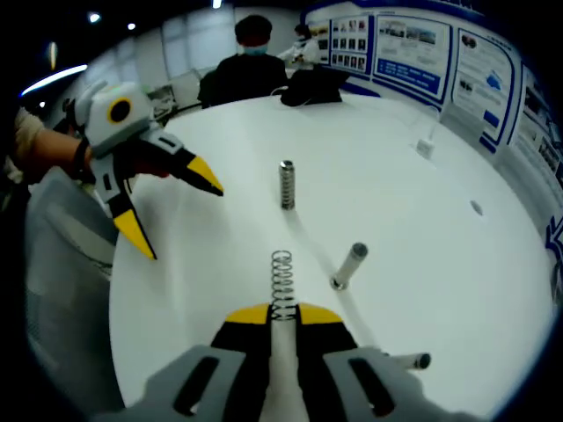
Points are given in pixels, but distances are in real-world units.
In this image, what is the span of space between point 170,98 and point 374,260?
288.1 cm

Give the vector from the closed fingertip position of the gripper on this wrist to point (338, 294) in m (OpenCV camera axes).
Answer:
(0.042, 0.004, 0.019)

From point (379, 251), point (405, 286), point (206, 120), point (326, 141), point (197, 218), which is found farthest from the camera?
point (206, 120)

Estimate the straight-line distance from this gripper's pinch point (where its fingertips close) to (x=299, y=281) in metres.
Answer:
0.030

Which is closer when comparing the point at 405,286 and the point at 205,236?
the point at 405,286

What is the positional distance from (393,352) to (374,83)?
116.38 inches

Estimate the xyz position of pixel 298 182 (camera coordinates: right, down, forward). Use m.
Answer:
(0.018, -0.046, 0.239)

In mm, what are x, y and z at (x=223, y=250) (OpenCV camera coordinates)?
(-60, 33, 175)

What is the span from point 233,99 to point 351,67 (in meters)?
2.514

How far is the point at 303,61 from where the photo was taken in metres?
1.674

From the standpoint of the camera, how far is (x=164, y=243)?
17.8cm

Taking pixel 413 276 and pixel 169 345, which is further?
pixel 413 276

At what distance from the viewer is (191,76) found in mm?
2794

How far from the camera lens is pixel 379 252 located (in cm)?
16.8

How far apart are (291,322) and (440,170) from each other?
39.8 centimetres

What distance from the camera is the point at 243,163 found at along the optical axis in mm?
274

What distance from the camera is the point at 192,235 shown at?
7.33 inches

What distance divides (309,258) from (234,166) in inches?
7.16

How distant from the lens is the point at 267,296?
0.145 metres

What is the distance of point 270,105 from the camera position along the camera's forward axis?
19.72 inches

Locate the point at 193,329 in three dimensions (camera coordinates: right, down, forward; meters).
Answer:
(-0.077, 0.095, 0.122)

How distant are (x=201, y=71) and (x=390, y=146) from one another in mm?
4406

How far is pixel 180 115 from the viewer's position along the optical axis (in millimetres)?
3110

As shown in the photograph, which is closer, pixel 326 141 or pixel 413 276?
pixel 413 276

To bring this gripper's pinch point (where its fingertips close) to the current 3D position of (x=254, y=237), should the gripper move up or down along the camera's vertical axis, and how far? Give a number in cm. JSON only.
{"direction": "up", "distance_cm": 4.1}

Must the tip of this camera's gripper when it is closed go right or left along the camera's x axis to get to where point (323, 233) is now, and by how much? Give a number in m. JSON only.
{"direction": "right", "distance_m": 0.036}

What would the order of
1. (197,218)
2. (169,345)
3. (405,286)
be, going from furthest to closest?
1. (197,218)
2. (405,286)
3. (169,345)
